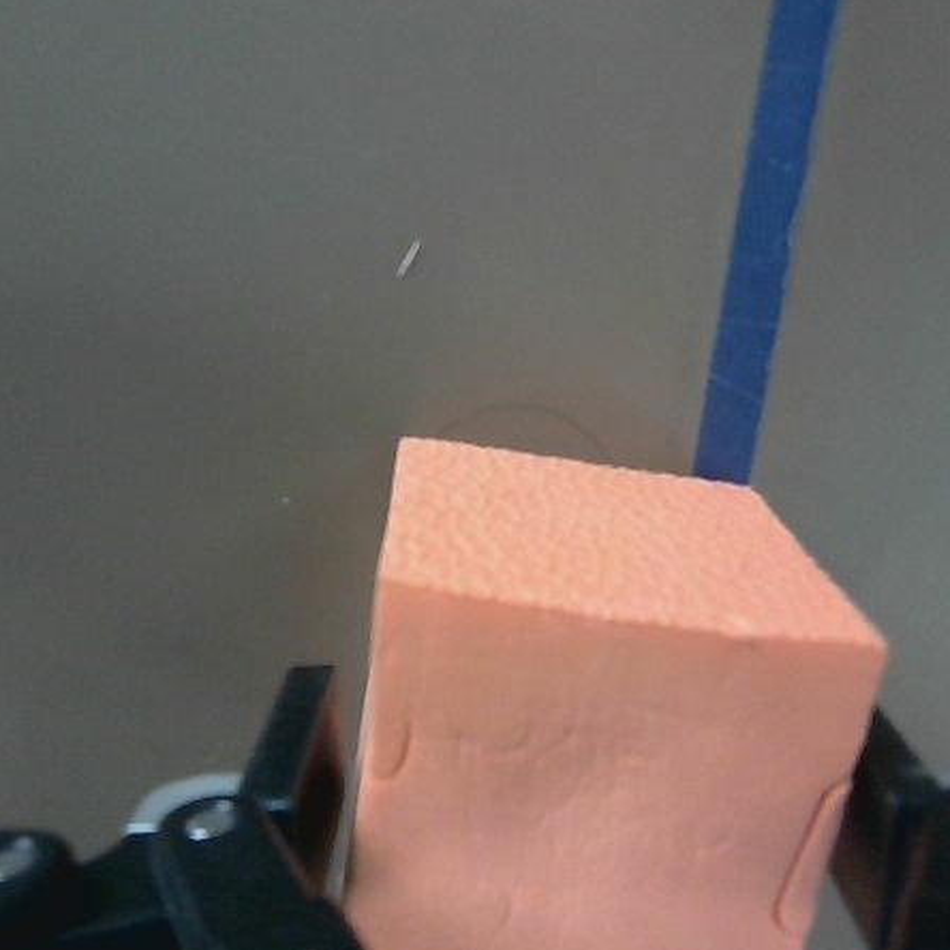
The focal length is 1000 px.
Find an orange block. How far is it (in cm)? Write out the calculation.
Pixel: (621, 683)
Edges: (368, 706), (855, 755)
Size in pixels = √((855 - 368)² + (755 - 706)²) = 489 px
True size ≈ 5.6 cm
Distance = focal length · true size / size in pixels = 1000 · 5.6 / 489 = 11.5 cm
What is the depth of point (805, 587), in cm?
12.6
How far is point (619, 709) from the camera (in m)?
0.113
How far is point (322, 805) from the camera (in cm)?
12.3
